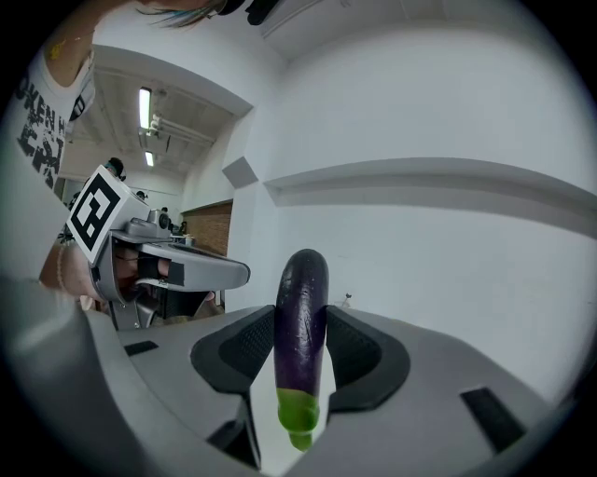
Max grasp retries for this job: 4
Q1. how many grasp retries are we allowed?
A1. Up to 4 grasp retries are allowed.

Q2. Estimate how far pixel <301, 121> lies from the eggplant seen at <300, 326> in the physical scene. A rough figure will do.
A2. 1.1 metres

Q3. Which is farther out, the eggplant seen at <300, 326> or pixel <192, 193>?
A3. pixel <192, 193>

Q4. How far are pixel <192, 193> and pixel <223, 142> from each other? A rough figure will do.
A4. 2.1 metres

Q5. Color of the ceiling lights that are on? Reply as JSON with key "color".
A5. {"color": "white"}

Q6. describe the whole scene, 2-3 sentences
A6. Wide fisheye view from a gripper holding an eggplant upright between its dark jaws. On the left, a person in a white top with dark lettering is next to another grey gripper carrying a black and white square marker. Behind are plain white walls and an opening into a room with lit ceiling lights.

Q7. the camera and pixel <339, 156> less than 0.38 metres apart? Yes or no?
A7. no

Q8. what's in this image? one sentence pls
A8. A gripper holds a purple eggplant with a green stem end in front of a white wall, with a second gripper-like device off to the left.

